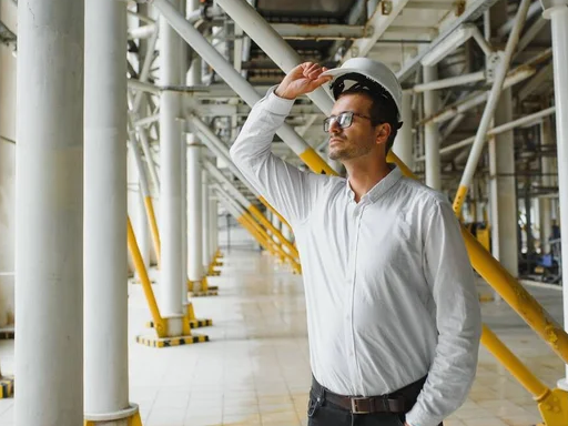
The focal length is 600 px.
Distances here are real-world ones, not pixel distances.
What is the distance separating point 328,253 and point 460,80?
7900mm

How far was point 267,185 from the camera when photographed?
2544 mm

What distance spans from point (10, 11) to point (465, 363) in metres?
11.7

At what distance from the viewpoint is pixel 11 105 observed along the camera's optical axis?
11.2 m

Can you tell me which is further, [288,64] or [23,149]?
[288,64]

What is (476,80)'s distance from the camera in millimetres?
9134

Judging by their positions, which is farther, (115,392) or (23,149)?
(115,392)

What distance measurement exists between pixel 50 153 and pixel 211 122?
1548cm

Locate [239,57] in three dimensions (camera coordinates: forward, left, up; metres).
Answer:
(10.25, 0.77, 2.65)

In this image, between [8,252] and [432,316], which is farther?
[8,252]

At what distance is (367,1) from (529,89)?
13.1 meters

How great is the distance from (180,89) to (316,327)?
309 inches

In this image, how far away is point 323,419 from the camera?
2.23 metres

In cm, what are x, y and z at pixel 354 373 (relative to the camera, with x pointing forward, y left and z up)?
(214, -25, -57)

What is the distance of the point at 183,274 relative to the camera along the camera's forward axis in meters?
10.4

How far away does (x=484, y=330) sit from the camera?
4.27 m

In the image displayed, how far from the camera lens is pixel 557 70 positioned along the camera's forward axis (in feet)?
16.2

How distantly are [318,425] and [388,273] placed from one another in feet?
2.11

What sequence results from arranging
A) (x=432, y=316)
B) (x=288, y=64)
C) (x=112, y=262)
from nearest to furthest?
(x=432, y=316)
(x=288, y=64)
(x=112, y=262)

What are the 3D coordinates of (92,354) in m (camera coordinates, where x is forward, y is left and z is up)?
(4.54, 1.46, -1.08)

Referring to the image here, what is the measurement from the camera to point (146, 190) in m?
9.68

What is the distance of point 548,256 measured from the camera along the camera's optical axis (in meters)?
19.4

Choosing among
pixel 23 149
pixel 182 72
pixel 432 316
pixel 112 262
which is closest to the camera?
pixel 432 316
